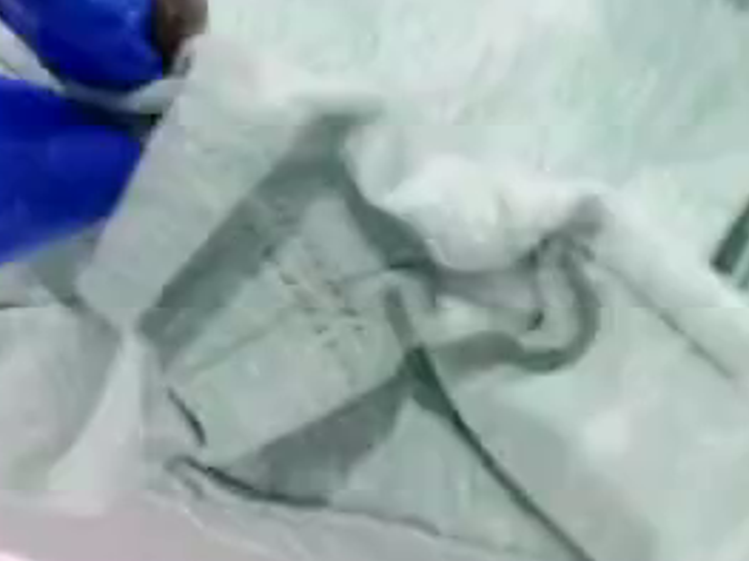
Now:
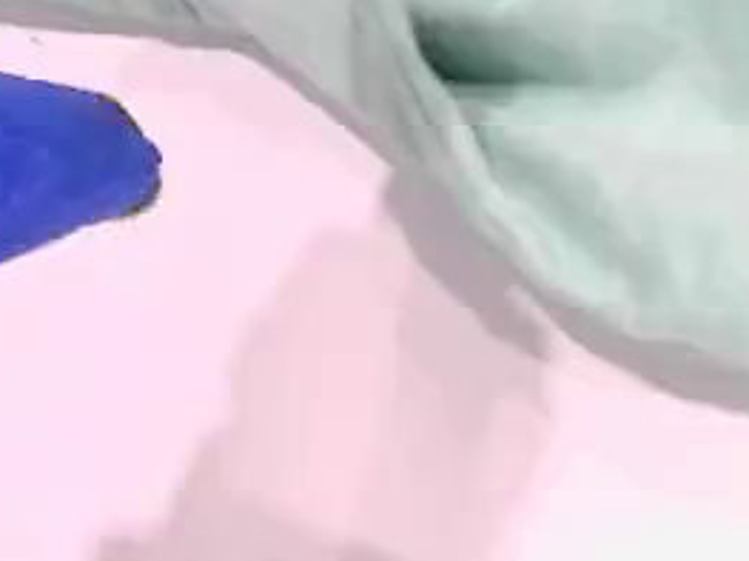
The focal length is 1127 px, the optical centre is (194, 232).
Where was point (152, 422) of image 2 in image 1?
out of view
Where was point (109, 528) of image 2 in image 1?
out of view
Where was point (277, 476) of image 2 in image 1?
out of view
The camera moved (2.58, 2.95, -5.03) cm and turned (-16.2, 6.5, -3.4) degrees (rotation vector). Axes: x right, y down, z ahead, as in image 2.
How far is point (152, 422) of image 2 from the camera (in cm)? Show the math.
In image 1: out of view, so can't triangulate
Depth ≈ 16.2 cm
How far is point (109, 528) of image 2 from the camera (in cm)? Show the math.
In image 1: out of view, so can't triangulate
Depth ≈ 16.2 cm
